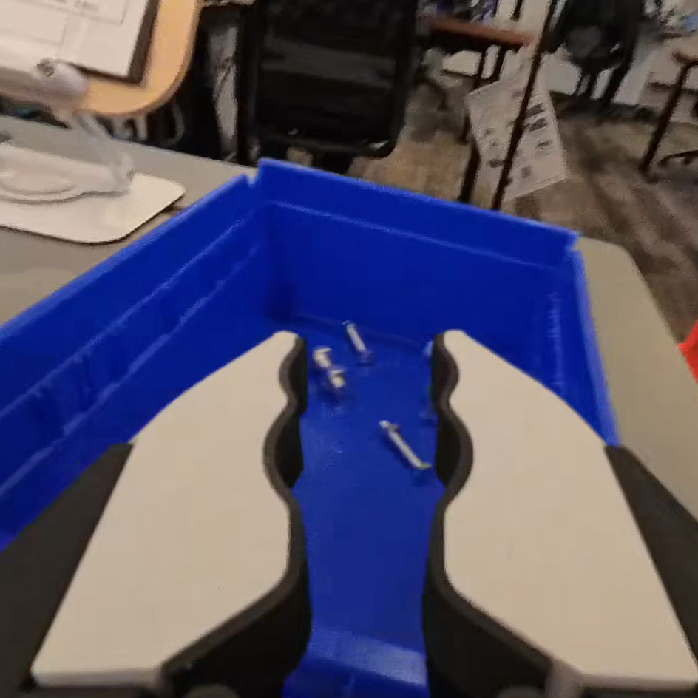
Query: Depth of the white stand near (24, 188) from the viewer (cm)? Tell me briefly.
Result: Estimated at 54.3cm.
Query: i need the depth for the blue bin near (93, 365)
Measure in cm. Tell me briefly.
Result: It's 24.8cm away.
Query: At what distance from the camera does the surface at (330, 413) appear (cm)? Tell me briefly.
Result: I'd estimate 35.2cm.
